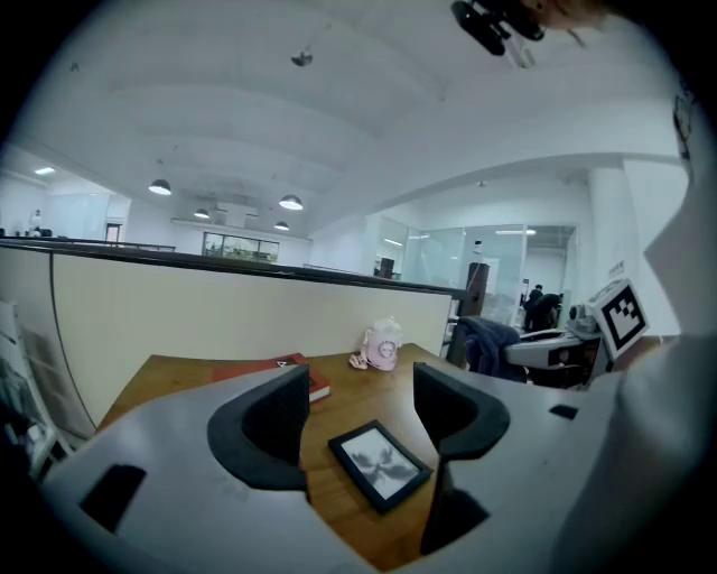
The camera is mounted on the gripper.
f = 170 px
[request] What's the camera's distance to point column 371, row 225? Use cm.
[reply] 349.1 centimeters
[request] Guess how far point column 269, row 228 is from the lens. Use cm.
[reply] 512.7 centimeters
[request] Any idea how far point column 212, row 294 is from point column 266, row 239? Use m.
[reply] 5.693 meters
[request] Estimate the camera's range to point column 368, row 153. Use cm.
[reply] 296.9 centimeters
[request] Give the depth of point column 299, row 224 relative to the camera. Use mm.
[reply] 5513 millimeters
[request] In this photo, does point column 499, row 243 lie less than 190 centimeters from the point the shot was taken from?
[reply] Nope
